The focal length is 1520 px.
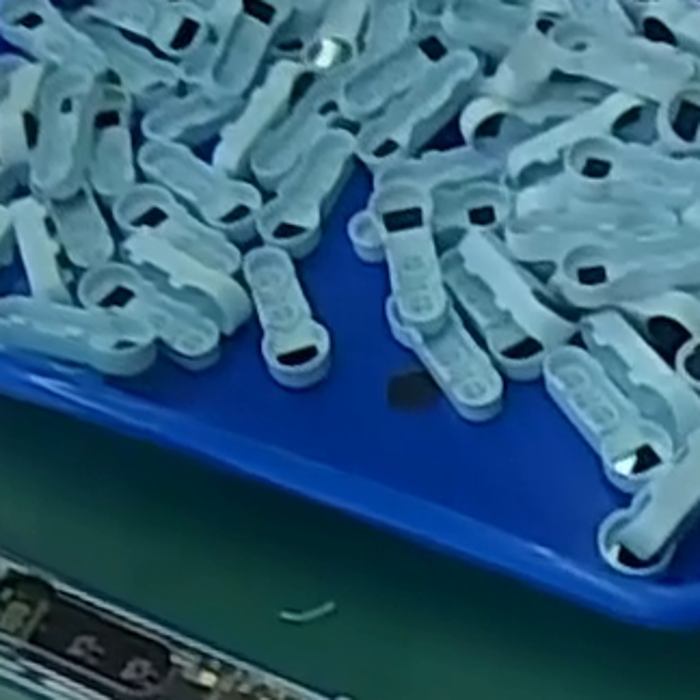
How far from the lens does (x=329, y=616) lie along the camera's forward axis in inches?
15.84

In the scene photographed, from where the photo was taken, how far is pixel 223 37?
0.505m

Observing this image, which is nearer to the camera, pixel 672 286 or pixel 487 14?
pixel 672 286

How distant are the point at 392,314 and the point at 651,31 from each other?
0.420 ft

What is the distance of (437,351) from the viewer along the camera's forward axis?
440 mm

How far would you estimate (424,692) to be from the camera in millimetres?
388

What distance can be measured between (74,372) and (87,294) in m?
0.045

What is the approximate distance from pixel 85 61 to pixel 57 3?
2.9cm

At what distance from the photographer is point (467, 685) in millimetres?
387

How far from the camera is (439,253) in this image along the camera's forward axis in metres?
0.456

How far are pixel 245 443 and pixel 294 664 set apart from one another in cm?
6.0

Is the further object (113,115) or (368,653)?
(113,115)

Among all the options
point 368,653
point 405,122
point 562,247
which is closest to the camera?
point 368,653

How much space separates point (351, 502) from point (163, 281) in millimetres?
106

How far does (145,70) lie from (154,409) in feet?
0.497

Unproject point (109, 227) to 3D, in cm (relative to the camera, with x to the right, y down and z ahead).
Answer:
(-7.4, -3.8, 47.9)

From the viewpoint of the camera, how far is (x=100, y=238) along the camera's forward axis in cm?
47.7

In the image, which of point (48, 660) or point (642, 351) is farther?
point (642, 351)

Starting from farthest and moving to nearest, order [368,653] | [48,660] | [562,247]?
[562,247], [368,653], [48,660]

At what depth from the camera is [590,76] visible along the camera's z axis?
468 mm

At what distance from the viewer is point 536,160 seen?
0.468m

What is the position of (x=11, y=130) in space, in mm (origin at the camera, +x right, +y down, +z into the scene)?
(-104, -68, 484)

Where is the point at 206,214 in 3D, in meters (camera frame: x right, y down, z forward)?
(-0.044, -0.042, 0.479)
